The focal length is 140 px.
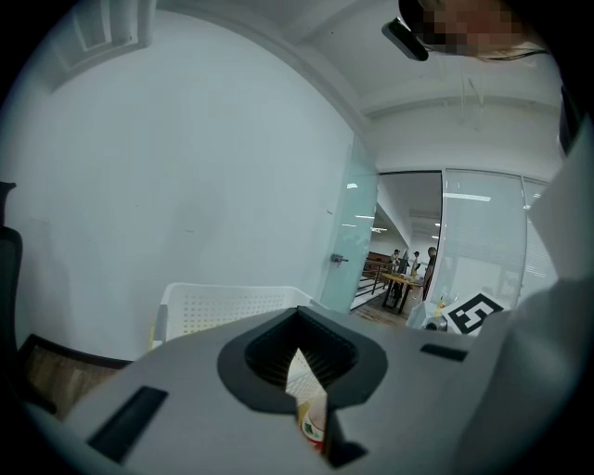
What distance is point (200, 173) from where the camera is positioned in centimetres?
59.7

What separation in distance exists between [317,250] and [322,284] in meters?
0.41

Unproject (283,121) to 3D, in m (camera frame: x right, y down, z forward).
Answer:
(-0.094, -0.826, 0.825)

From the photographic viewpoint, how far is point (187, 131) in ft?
1.63

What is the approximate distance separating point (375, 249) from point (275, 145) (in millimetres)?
4757

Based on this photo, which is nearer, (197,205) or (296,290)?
(296,290)

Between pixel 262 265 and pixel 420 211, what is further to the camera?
pixel 420 211

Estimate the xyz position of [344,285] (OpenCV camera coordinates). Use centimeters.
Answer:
(57.2, 56.2, 157.9)

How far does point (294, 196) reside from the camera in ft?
3.31

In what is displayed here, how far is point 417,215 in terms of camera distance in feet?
12.14

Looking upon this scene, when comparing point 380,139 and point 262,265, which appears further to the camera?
point 380,139

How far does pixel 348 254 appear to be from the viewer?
1521 mm

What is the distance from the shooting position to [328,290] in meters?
1.35

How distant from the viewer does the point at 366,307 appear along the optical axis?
130.46 inches

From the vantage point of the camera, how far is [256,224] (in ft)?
2.80

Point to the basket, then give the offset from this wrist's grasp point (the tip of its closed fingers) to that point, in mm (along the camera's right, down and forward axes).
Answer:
(224, 307), offset (-192, 122, 201)

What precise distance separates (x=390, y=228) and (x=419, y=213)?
1.09 meters

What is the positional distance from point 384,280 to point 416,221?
2.80m
